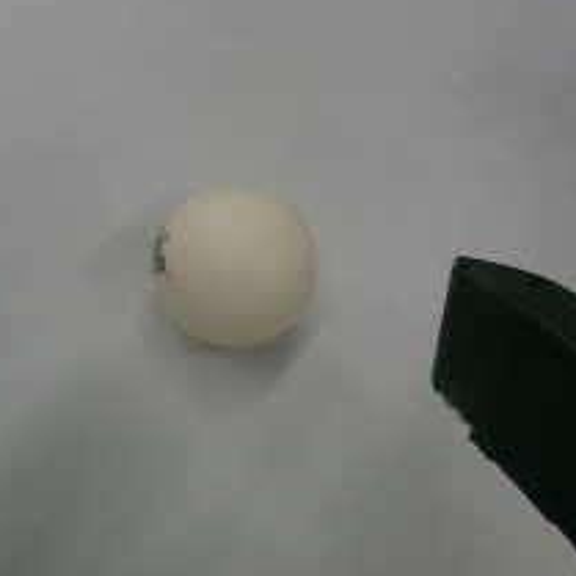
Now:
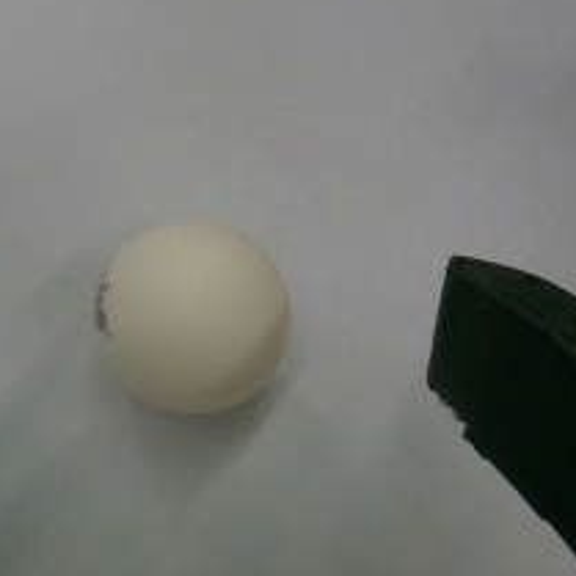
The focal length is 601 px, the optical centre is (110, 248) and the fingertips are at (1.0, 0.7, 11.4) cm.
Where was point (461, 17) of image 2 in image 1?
[468, 32]
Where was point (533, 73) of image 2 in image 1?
[534, 83]
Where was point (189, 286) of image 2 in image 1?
[236, 235]
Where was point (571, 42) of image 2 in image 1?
[570, 57]
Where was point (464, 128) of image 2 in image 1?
[470, 129]
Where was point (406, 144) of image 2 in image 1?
[417, 142]
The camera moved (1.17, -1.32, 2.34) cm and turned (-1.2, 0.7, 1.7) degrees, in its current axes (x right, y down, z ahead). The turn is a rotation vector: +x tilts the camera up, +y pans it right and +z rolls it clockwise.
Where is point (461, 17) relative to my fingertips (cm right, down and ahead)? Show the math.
Same point in image 1: (468, 32)
Lens distortion: small
Without the rotation = (468, 32) rotated by (1.2, -0.7, -1.7) degrees = (454, 9)
Shift in y = 9 − 17 = -8 px, too small to triangulate
Estimated depth ≈ 24.8 cm
Right of the camera ≈ 14.7 cm
Down from the camera ≈ -9.6 cm
From the fingertips = (right, down, depth) − fingertips = (14.7, -9.6, 24.8) − (1.0, 0.7, 11.4) = (13.7, -10.3, 13.4) cm
Between the fingers? no
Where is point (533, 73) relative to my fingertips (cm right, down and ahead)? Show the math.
Same point in image 1: (534, 83)
Lens distortion: small
Without the rotation = (534, 83) rotated by (1.2, -0.7, -1.7) degrees = (520, 58)
Shift in y = 58 − 73 = -15 px
Pixels from centre = 58 − 248 = -190 px
Depth = (focal length × move down − pixels from centre × move ahead) ÷ shift = (601 × (-1.32) − (-190) × 2.34) ÷ (-15) = (-793.32 − (-444.6)) ÷ (-15) = -348.72 ÷ (-15) = 23.2 cm
Right of the camera ≈ 16.5 cm
Down from the camera ≈ -6.9 cm
From the fingertips = (right, down, depth) − fingertips = (16.5, -6.9, 23.2) − (1.0, 0.7, 11.4) = (15.5, -7.6, 11.8) cm
Between the fingers? no
